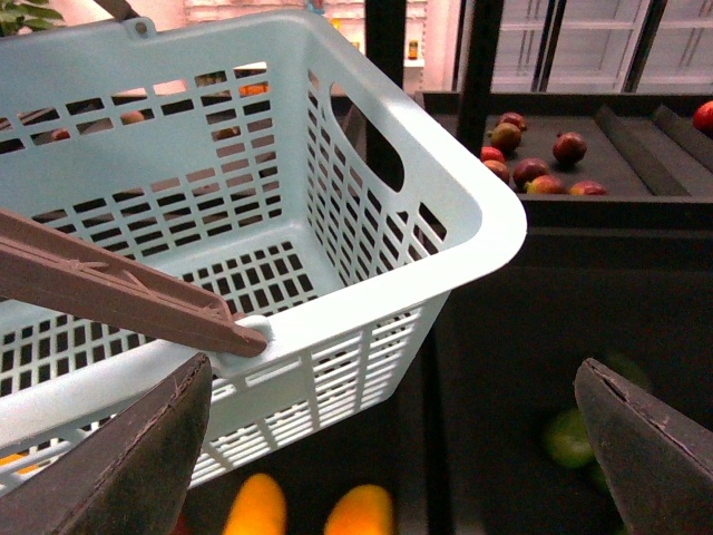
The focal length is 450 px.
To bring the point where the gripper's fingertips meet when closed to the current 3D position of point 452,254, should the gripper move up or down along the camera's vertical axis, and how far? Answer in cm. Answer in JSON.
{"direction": "up", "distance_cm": 2.9}

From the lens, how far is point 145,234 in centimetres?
39.2

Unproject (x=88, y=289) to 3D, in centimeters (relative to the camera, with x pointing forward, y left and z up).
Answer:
(10.0, 6.1, -0.4)

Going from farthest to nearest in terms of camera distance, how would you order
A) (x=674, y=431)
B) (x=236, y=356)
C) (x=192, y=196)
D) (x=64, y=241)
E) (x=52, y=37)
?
(x=192, y=196) → (x=52, y=37) → (x=236, y=356) → (x=64, y=241) → (x=674, y=431)

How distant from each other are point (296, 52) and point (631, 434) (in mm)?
340

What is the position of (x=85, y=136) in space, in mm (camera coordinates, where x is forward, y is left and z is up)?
(326, 201, 101)

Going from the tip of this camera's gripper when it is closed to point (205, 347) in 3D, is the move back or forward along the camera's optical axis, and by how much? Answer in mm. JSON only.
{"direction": "forward", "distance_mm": 28}

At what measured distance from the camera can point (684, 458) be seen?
0.07 metres

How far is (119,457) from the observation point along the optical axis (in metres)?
0.07

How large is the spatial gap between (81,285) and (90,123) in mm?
309

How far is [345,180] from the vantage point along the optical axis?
1.053ft

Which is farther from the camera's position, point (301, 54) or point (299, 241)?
point (299, 241)

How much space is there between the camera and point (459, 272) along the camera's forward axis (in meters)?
0.16

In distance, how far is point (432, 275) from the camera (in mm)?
163

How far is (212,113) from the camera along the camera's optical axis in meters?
0.35

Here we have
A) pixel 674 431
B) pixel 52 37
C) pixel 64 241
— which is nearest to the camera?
pixel 674 431

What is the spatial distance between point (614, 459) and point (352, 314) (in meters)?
0.09

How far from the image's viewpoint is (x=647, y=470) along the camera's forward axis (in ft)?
0.26

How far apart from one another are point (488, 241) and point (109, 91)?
0.29 metres

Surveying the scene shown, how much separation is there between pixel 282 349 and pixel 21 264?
0.248ft

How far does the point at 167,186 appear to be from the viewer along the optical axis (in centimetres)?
42.9

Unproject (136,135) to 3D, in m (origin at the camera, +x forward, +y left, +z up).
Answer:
(0.340, 0.170, 0.106)

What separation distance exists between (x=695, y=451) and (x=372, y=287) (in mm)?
105

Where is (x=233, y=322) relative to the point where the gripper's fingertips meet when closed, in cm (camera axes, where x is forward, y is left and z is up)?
(3.6, 4.6, 0.7)

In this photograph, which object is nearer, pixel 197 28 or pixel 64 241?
pixel 64 241

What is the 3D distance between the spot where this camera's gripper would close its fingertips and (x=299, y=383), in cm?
12.5

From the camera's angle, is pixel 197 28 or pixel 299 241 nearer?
pixel 197 28
